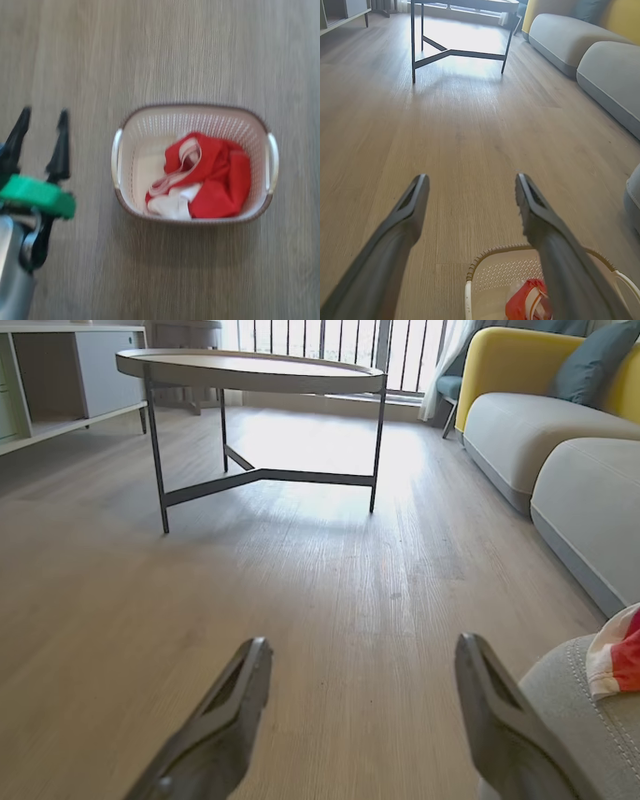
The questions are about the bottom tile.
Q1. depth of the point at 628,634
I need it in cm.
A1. The depth is 34.7 cm.

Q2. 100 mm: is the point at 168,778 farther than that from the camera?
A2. No.

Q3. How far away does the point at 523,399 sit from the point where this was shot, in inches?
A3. The point at 523,399 sits about 83.8 in away.

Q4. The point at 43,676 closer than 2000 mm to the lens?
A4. Yes.

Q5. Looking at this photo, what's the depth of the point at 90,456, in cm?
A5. It's about 213.6 cm away.

